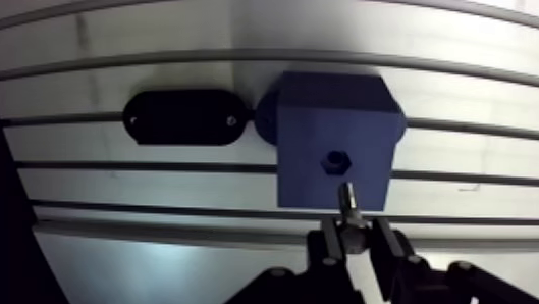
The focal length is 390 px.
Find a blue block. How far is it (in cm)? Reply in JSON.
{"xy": [336, 138], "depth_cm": 23.7}
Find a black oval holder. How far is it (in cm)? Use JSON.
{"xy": [183, 115], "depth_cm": 29.4}
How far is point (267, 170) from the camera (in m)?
0.339
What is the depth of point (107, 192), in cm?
36.0
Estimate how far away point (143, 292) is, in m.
0.426
